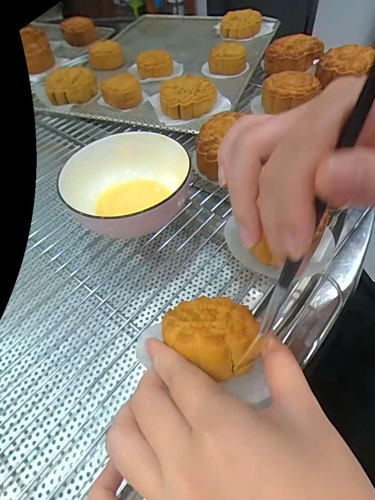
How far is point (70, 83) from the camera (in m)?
0.459
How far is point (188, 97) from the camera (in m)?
0.414
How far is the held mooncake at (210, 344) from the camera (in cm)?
19.3
